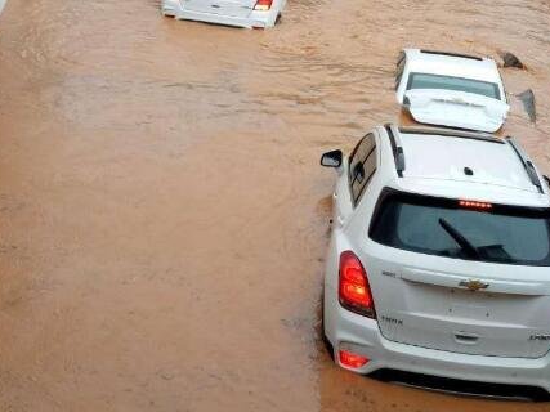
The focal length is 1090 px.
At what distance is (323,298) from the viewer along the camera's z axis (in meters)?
8.33

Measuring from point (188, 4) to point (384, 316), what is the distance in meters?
12.3

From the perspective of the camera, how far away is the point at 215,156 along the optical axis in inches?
502

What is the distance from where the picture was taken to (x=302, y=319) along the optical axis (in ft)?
29.1

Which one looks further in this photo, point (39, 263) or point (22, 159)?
point (22, 159)

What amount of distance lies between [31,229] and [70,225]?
37 centimetres

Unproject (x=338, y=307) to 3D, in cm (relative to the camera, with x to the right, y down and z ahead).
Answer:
(43, 69, 745)

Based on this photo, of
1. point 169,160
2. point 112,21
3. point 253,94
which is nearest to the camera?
point 169,160

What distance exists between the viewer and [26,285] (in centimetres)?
907

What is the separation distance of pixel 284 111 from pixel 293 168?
2288 mm

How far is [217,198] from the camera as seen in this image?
37.7 feet

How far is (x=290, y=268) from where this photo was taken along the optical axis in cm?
991

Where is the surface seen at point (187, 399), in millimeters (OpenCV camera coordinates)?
(-614, 1359, 7643)

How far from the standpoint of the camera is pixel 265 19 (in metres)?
18.8

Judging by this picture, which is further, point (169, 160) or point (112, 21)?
point (112, 21)

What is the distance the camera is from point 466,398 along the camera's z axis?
7.76 metres

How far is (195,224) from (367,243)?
12.1 feet

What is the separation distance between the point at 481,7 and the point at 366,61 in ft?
19.0

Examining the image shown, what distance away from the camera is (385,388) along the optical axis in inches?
306

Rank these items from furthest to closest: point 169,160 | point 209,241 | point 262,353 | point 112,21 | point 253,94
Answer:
point 112,21, point 253,94, point 169,160, point 209,241, point 262,353

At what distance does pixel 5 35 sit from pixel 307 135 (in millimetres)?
5909

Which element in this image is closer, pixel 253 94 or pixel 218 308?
pixel 218 308

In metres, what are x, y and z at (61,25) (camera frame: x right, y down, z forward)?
(-3.54, -3.00, 18.08)
